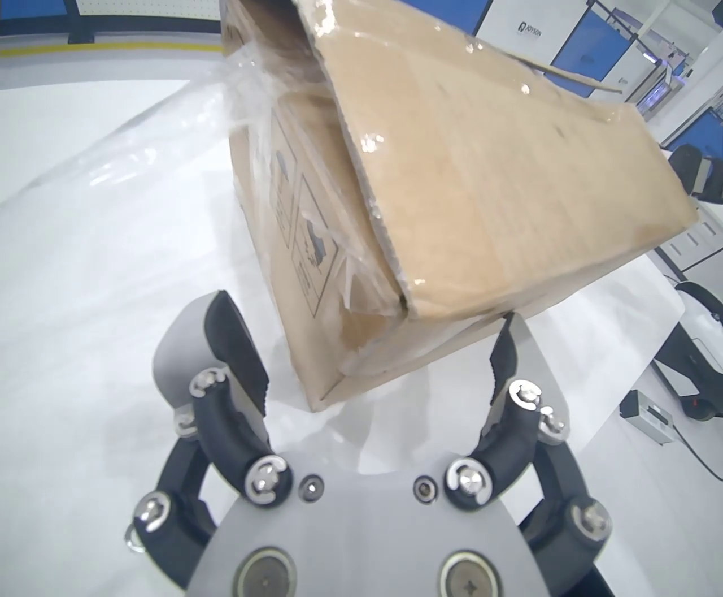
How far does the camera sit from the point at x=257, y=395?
Around 10.2 cm.
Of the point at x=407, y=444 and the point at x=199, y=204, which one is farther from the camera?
The point at x=199, y=204.
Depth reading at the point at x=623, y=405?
Around 115.5 cm.
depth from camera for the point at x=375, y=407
Around 20.8 cm.
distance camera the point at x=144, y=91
Around 30.5 cm.
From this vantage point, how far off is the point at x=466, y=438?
Around 21.6 cm.
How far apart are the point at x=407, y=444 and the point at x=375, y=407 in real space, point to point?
Around 3.5 cm.
